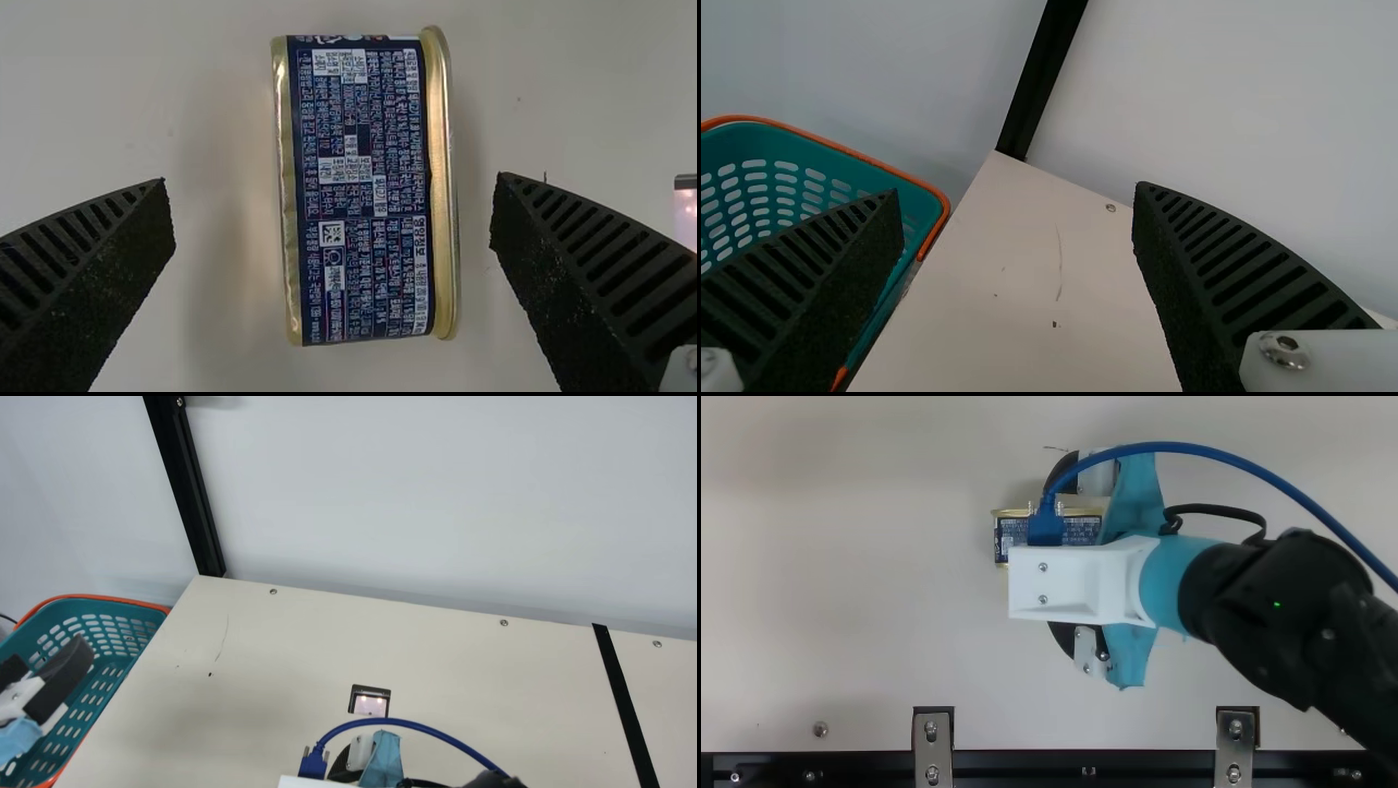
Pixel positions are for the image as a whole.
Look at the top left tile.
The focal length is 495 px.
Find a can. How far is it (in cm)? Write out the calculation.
Location: (359, 190)
Edge pixels: (358, 35), (375, 337)
Span in the image = √((375 - 358)² + (337 - 35)²) = 302 px
Real span ≈ 8.9 cm
Depth = focal length × real span / span in the image = 495 × 8.9 / 302 = 14.6 cm
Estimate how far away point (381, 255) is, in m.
0.142
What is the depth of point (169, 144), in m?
0.179
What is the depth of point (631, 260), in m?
0.083
